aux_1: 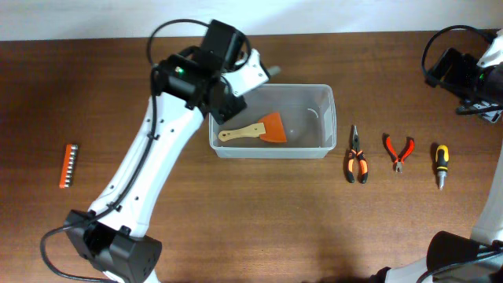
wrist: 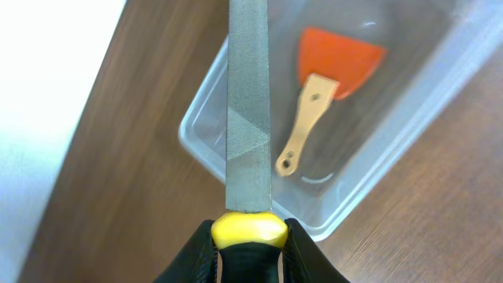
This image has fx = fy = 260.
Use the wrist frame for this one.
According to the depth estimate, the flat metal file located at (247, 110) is 9.0 cm from the camera.
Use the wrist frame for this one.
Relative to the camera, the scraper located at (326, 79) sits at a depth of 30.7 cm.
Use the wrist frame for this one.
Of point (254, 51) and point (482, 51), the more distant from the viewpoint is point (482, 51).
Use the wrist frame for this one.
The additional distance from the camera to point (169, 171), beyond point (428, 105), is 12.1 cm.
